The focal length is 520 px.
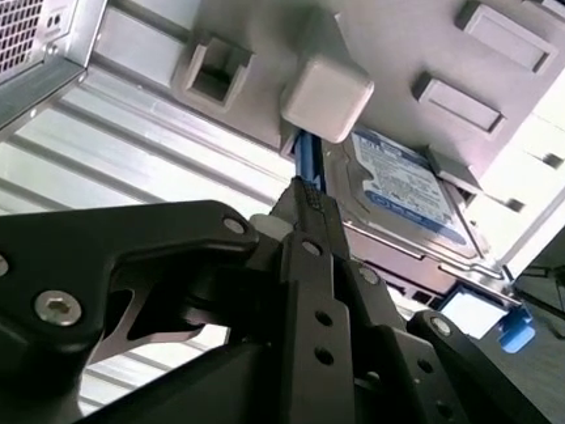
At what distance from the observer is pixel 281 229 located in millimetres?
136

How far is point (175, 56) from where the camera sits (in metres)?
0.34

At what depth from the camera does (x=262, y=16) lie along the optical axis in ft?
1.05

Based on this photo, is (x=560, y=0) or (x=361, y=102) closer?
(x=361, y=102)

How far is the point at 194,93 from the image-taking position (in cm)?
30.1

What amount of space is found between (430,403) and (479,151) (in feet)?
0.98

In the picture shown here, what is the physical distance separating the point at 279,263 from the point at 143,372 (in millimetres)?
400

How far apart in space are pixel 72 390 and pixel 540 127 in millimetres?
355

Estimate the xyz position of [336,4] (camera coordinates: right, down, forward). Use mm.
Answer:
(32, -122, 314)

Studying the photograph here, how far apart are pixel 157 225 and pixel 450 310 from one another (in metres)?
0.17

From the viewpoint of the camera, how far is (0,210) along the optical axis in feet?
1.29

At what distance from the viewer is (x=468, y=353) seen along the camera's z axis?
11.0 centimetres

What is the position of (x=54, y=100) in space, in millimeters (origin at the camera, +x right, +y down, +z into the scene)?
(-128, -63, 291)

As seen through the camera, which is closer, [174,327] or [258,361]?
[258,361]

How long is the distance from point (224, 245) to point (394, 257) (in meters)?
0.13

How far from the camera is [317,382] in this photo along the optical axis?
0.08 metres

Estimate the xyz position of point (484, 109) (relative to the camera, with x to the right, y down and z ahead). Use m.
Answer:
(0.127, -0.064, 0.332)

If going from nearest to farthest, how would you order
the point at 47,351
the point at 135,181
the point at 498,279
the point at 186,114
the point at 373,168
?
the point at 47,351 < the point at 498,279 < the point at 373,168 < the point at 186,114 < the point at 135,181

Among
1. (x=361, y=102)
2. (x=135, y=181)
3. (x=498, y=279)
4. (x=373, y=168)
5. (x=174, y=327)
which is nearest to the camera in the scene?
(x=174, y=327)

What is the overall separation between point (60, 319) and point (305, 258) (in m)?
0.06

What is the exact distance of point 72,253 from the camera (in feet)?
0.27

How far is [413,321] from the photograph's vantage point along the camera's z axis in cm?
11.8
